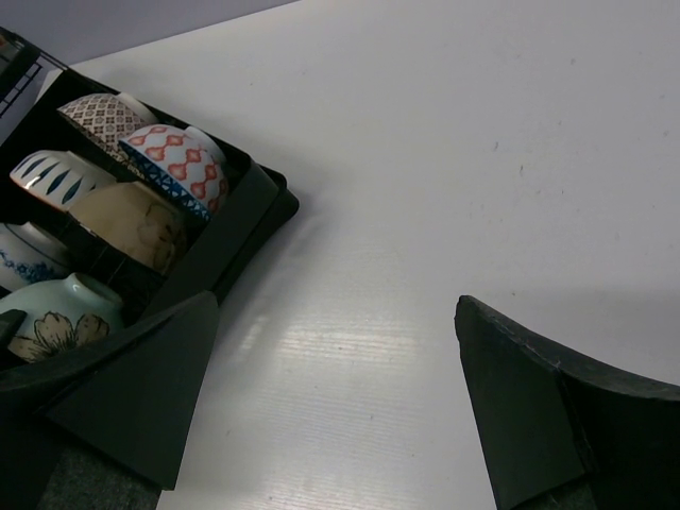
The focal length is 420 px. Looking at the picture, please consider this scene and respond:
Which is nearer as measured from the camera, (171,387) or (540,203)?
(171,387)

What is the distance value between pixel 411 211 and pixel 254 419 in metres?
0.254

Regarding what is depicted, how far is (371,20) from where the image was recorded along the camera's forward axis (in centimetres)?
53.8

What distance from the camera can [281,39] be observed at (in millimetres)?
587

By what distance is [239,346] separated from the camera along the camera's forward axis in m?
0.435

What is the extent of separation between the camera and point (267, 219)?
1.401 ft

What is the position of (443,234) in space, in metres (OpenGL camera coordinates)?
(0.091, 0.018, -0.401)

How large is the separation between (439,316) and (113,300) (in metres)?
0.299

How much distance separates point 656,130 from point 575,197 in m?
0.092

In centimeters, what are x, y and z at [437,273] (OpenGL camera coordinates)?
(8.2, -1.9, -38.9)

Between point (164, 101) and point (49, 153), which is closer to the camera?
point (49, 153)

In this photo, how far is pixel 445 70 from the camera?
1.538 ft

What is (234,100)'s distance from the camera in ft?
1.892

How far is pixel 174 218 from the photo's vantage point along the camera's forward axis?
0.390 m

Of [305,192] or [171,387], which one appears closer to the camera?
[171,387]

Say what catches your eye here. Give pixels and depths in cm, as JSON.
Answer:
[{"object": "cream bowl", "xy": [133, 222], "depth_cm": 35.9}, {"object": "dish rack", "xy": [228, 238], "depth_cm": 38.8}]

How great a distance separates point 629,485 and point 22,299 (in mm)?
425

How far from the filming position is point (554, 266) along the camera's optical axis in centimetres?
35.6
